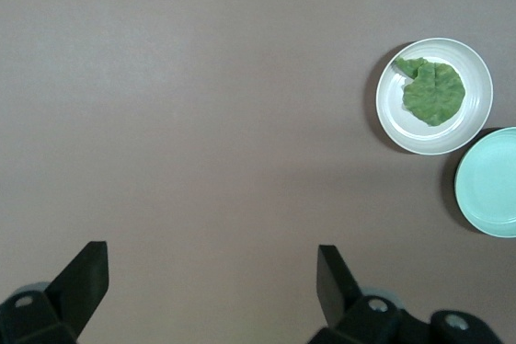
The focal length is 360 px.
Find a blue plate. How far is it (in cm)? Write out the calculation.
Position in the image: (491, 176)
Endpoints: (491, 133), (491, 235)
Apparent size = 235 - 133 = 102 px
Physical size ≈ 18.3 cm
Depth = focal length * physical size / apparent size = 360 * 18.3 / 102 = 64.6 cm
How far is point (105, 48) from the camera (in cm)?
61.1
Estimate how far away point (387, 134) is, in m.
0.630
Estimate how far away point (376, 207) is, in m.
0.645
